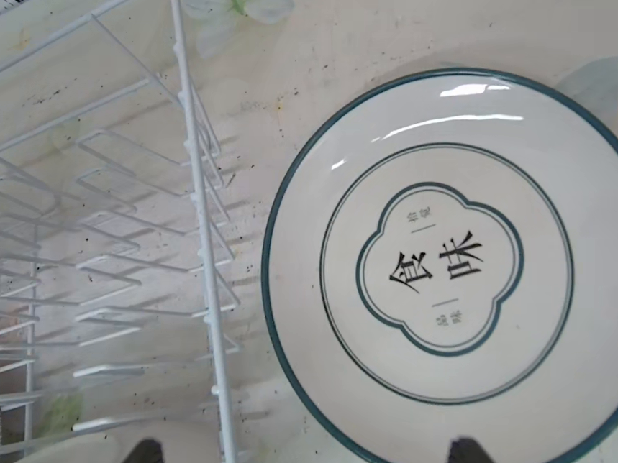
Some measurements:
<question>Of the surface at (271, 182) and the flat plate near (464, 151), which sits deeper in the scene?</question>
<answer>surface at (271, 182)</answer>
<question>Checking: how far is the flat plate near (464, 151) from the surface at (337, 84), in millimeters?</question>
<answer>102</answer>
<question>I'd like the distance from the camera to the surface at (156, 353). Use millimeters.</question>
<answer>335</answer>
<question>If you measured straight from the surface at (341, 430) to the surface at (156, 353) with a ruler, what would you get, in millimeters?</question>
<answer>148</answer>
